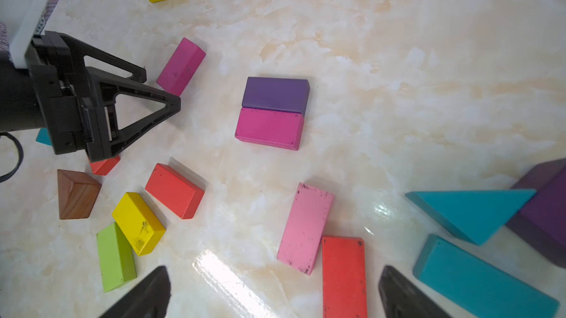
my fingertips and the teal wooden triangle located at [471, 214], less than 70 millimetres apart? No
Up or down, going by the wrist camera, to point the end effector at the red wooden brick located at [345, 314]? Down, toward the red wooden brick located at [345, 314].
How much approach distance remains between the fingertips and the red wooden brick located at [345, 314]? 26 millimetres along the approach axis.
How far is the pink brick located at [311, 206] from the end effector fingertips? Around 82 millimetres, I'd say.
Give me the side offset to the purple wooden brick located at [273, 93], measured from the fingertips. 2 millimetres left.
